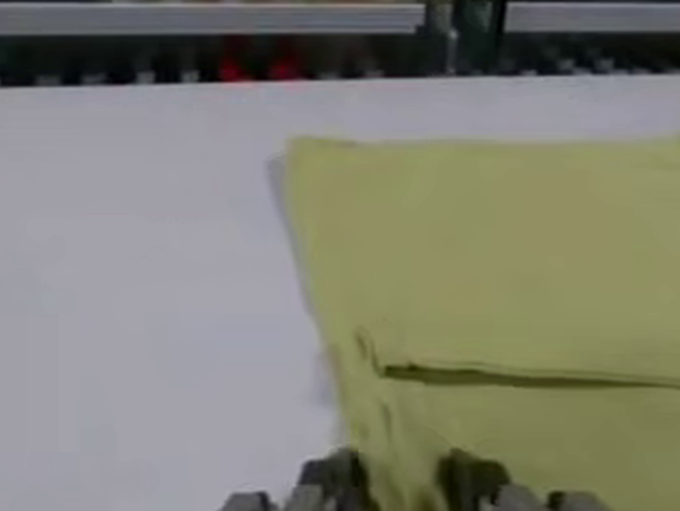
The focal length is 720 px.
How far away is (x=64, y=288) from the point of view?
1.044 feet

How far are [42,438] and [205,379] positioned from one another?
0.198ft

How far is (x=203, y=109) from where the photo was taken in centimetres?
48.5

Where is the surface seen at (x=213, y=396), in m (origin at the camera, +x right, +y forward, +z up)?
(-0.047, 0.265, -0.053)

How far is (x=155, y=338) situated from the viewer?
292 millimetres

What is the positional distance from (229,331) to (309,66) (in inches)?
37.64

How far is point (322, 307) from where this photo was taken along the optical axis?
30.5 cm

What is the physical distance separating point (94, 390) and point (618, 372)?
199 mm

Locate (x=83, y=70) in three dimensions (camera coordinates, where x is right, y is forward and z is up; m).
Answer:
(-0.409, 1.177, 0.293)

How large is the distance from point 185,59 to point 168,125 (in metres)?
0.767

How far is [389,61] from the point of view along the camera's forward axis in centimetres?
118.5

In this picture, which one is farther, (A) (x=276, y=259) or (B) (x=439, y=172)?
(B) (x=439, y=172)

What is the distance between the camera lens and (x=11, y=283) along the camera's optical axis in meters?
0.320

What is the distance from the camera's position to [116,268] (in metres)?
0.332

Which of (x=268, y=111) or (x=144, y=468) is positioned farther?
(x=268, y=111)

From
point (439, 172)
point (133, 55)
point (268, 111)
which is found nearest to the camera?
point (439, 172)

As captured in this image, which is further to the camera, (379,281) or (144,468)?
(379,281)

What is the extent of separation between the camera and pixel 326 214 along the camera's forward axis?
370 millimetres

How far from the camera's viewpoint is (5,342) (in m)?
0.286

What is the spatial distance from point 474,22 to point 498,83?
44.4 centimetres

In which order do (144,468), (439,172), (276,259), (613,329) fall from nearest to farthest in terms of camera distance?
(144,468)
(613,329)
(276,259)
(439,172)

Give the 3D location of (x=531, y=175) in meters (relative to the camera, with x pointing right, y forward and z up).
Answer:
(0.109, 0.408, 0.045)

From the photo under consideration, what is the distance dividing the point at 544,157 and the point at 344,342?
0.685ft
